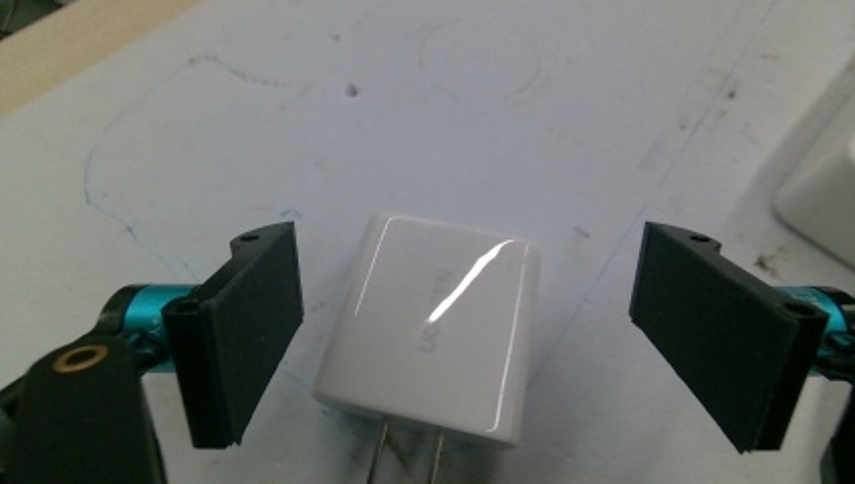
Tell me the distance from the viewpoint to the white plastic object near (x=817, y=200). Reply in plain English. Roughly 133 millimeters.
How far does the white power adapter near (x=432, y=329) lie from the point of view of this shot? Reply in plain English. The camera is 104 millimeters from the white power adapter near (x=432, y=329).
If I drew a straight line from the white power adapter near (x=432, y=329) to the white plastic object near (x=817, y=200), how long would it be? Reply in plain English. approx 126 millimeters
